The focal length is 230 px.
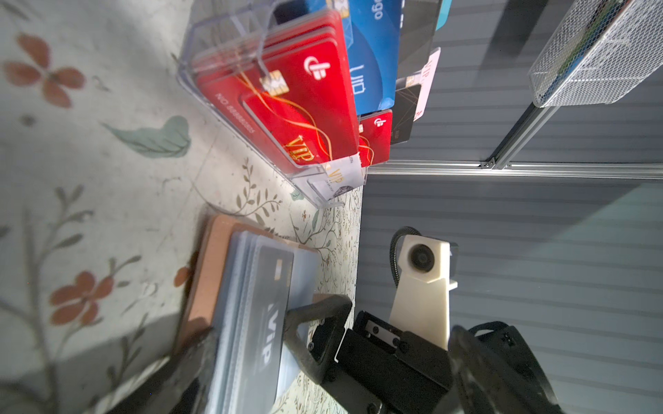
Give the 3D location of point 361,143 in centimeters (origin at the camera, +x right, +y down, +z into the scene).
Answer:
(2.7, -5.4, 21.0)

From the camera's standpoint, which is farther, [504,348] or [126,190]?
[504,348]

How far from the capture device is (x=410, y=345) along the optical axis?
6.87 inches

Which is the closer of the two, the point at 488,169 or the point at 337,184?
the point at 337,184

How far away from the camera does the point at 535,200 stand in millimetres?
748

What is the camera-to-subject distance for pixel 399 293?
0.662 ft

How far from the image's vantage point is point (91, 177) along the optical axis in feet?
0.197

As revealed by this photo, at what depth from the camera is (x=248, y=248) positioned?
107 mm

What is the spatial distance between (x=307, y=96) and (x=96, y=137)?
0.237 ft

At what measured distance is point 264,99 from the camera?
9.9 centimetres

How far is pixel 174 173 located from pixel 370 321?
0.193 meters

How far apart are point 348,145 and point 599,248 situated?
943 mm

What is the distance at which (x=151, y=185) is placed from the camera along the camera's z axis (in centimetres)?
7.6

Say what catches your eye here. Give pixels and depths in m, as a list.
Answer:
- black VIP credit card [268,304]: 0.127 m

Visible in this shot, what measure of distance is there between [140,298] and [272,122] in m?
0.084

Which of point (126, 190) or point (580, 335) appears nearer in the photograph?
point (126, 190)

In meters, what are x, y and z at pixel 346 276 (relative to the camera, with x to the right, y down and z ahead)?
(0.034, 0.144, 0.515)

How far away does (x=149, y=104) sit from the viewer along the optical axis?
0.074 m
